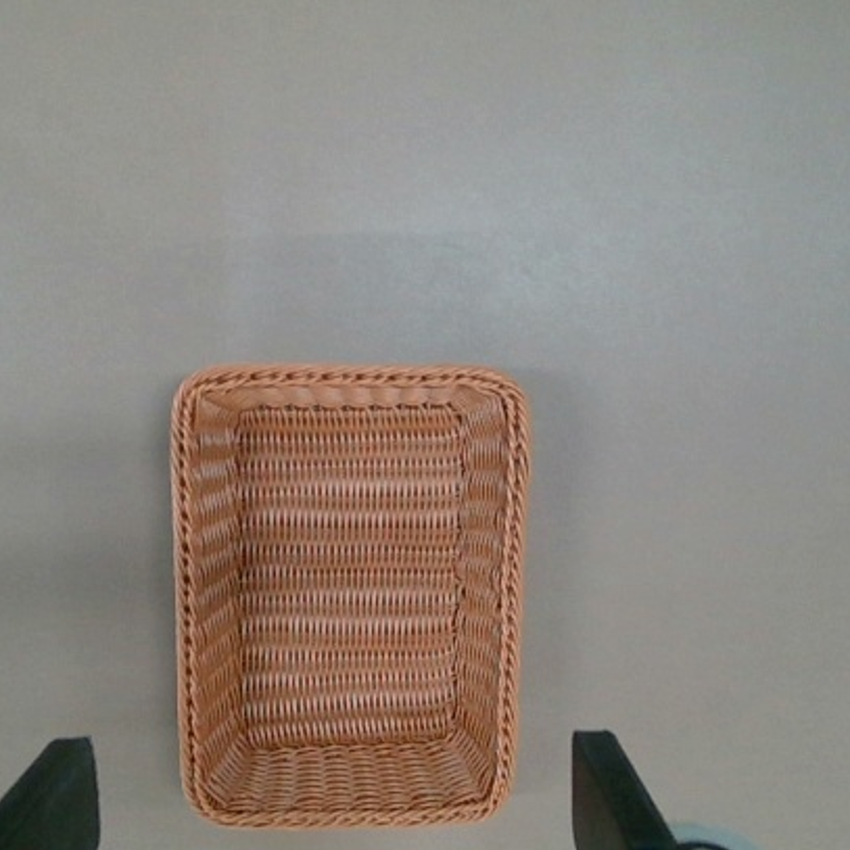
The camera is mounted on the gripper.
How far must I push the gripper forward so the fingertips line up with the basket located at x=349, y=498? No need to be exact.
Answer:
45 centimeters along the approach axis.
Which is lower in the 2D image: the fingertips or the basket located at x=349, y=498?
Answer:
The fingertips are lower in the 2D image.
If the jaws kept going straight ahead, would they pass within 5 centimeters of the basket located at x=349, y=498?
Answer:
yes
